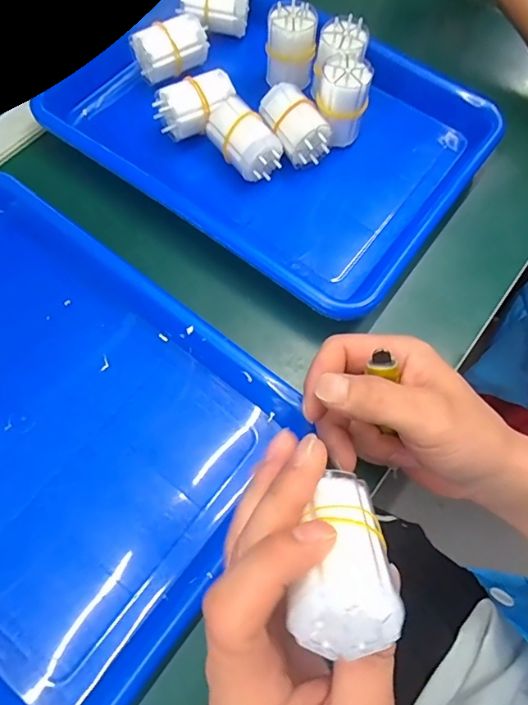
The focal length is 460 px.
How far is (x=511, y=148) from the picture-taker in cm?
43.5

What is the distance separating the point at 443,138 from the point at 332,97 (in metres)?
0.109

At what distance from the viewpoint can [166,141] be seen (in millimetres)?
400

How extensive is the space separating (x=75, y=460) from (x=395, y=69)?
16.28 inches

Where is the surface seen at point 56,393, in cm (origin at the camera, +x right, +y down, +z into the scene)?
(-14.3, 2.9, 31.7)

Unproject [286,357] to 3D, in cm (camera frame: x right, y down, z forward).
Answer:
(1.7, 0.3, 34.0)

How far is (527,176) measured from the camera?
1.392ft

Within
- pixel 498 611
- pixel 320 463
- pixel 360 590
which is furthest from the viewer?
pixel 498 611

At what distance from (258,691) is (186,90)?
1.277 ft

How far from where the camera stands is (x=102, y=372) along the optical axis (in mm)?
325

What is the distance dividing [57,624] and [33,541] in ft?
0.163

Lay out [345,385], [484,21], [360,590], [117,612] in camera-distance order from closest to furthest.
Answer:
[360,590] → [345,385] → [117,612] → [484,21]

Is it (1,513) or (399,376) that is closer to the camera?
(399,376)

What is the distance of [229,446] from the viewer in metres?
0.309

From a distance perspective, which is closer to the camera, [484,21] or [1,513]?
[1,513]

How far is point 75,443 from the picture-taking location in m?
0.304

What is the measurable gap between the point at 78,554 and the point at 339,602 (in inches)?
7.63

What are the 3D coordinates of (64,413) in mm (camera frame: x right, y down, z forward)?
(-135, 41, 311)

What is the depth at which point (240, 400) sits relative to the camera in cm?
31.9

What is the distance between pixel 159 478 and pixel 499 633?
299 mm

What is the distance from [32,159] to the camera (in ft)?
1.311

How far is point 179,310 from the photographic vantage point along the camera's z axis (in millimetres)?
315

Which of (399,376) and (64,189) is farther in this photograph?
(64,189)
